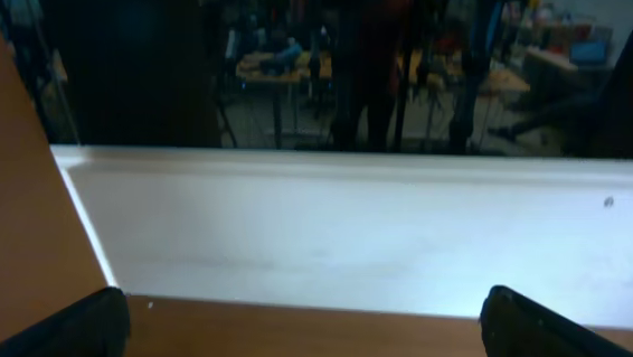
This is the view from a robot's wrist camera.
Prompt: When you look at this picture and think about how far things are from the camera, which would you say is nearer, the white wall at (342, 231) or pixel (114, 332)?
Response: Pixel (114, 332) sits closer.

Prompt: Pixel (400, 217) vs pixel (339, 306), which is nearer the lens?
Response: Pixel (400, 217) is nearer the lens.

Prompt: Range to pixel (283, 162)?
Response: The camera is 69.9 cm from pixel (283, 162).

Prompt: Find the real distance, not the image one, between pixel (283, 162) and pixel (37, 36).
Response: Estimated: 51.5 cm.

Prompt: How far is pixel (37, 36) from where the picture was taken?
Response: It's 65.9 cm away.

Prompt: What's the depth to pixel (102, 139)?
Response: 75.4 cm or so.

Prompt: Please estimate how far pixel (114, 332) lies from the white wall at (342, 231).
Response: ~67.7 cm

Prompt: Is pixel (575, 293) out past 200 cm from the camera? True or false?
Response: false

